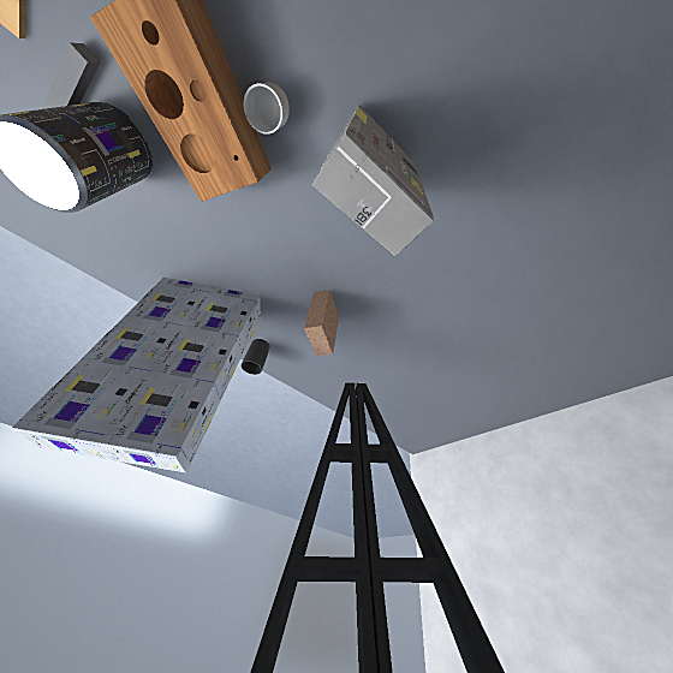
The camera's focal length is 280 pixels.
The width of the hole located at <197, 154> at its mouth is 3 centimetres.
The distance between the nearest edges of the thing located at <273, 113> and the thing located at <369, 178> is 5 centimetres.
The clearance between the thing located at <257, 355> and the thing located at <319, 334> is 13 centimetres.
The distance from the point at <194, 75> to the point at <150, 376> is 29 centimetres.
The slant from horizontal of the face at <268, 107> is 0°.
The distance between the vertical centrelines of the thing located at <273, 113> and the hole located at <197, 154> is 7 centimetres.
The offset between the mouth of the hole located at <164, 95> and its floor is 3 centimetres.
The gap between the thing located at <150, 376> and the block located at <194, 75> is 15 centimetres.
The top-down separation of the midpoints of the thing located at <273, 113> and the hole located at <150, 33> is 9 centimetres.
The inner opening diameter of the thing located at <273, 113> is 3 centimetres.
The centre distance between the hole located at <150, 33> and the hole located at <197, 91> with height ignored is 4 centimetres.
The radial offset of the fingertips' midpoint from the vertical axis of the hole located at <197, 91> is 17 centimetres.
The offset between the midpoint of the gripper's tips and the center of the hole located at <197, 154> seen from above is 17 centimetres.
